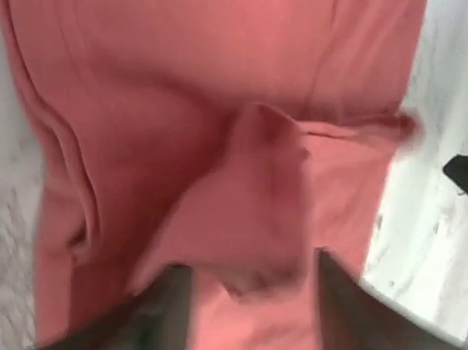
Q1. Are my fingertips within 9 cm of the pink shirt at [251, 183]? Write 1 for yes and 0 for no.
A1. 1

